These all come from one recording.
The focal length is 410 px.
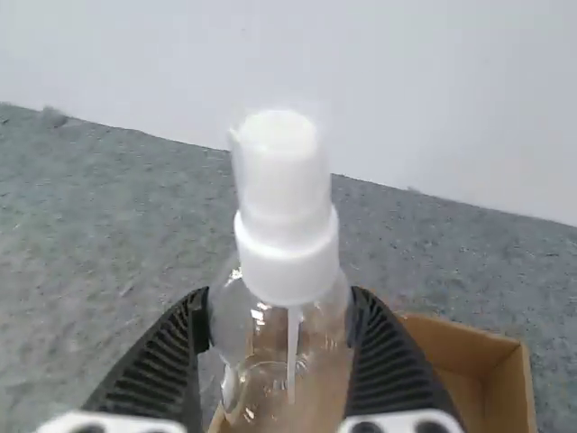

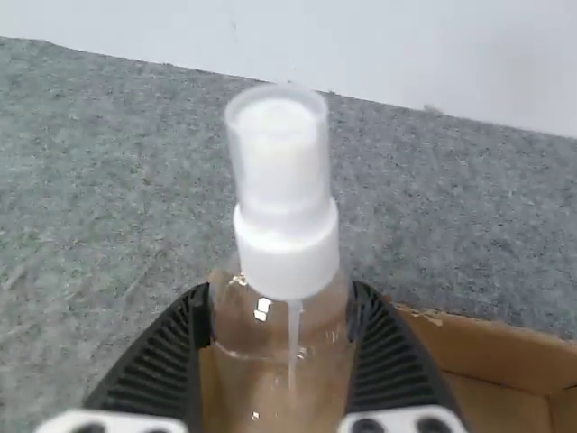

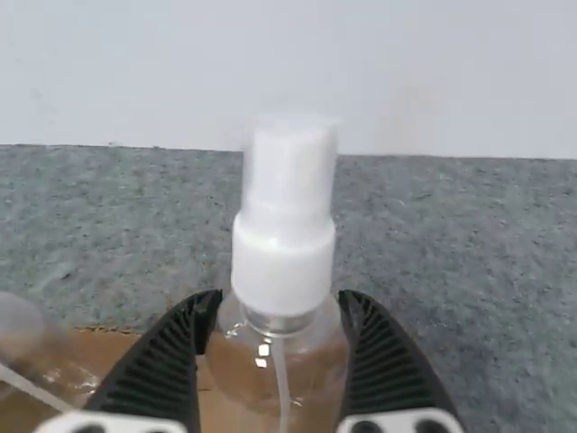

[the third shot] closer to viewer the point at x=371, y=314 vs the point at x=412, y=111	The point at x=371, y=314.
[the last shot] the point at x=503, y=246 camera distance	291 millimeters.
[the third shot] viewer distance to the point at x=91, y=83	327 millimeters.
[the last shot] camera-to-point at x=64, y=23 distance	291 millimeters.
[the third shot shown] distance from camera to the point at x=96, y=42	302 millimeters.
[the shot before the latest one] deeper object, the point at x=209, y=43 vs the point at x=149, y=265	The point at x=209, y=43.
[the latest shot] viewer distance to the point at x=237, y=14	284 millimeters.
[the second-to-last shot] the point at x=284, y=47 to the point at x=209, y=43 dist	75 millimeters.
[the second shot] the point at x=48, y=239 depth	279 millimeters.
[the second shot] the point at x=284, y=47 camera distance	384 millimeters.
